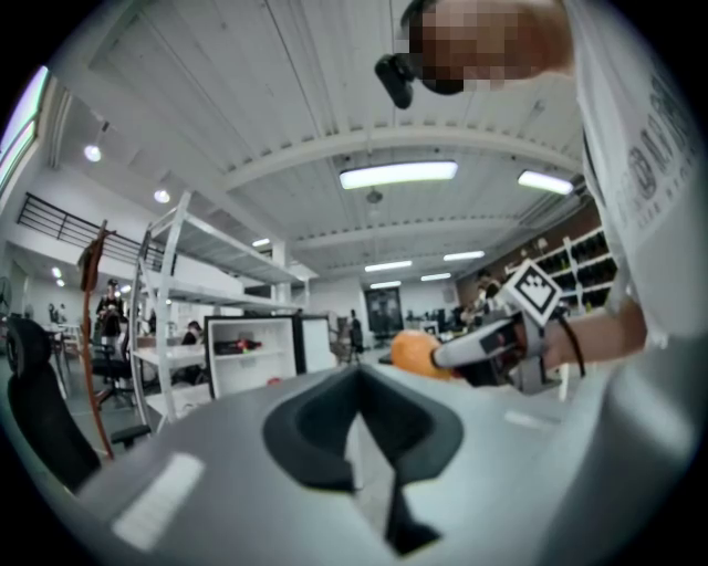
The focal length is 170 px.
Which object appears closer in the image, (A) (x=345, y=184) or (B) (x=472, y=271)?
(A) (x=345, y=184)

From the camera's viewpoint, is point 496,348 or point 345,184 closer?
point 496,348

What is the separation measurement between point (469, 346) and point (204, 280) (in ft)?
16.655

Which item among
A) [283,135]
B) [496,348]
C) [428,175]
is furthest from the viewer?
[428,175]

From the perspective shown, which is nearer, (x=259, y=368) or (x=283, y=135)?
(x=259, y=368)

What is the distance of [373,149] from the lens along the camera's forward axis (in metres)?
1.501

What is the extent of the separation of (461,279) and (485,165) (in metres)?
4.541

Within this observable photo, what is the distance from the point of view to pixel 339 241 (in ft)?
10.602

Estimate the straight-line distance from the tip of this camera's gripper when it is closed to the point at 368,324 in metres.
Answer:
5.280

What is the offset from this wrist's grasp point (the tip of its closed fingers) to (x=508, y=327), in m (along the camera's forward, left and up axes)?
(0.040, -0.169, 0.000)

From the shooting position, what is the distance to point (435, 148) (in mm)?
1475

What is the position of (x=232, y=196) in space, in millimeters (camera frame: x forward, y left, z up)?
(1623, 1505, 1055)

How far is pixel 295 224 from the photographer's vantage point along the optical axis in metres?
2.797

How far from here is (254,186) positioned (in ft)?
5.762

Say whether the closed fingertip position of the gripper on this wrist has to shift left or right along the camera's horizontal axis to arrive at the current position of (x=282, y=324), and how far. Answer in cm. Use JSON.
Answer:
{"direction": "left", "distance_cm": 40.0}

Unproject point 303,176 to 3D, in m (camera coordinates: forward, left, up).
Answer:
(1.771, 0.638, 1.292)

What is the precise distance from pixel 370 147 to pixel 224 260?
176.1 centimetres

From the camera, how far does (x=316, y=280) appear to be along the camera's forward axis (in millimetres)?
5370

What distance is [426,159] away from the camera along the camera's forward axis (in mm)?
1645

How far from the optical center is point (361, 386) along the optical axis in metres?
0.102

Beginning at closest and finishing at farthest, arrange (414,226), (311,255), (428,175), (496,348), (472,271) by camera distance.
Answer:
1. (496,348)
2. (428,175)
3. (414,226)
4. (311,255)
5. (472,271)

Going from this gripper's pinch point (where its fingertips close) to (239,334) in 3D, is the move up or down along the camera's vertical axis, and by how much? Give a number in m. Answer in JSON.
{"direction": "down", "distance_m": 0.226}

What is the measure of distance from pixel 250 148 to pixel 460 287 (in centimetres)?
652.3

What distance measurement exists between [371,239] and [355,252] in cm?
92.9

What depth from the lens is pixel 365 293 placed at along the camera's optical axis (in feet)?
17.800

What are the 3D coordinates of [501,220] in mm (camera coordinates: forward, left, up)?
(2952, -3321, 1417)

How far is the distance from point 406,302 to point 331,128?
16.353ft
